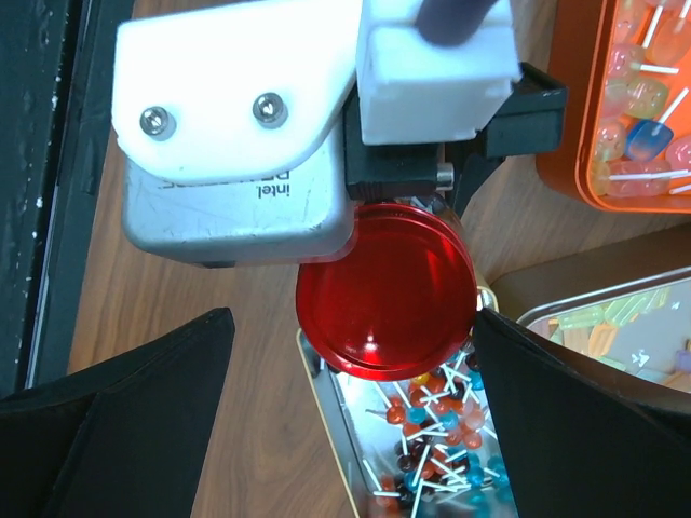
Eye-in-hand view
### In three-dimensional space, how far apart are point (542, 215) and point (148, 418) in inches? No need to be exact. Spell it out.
ten inches

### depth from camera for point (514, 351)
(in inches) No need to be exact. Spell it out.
four inches

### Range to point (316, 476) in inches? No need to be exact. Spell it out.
fourteen inches

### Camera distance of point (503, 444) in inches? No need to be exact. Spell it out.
five inches

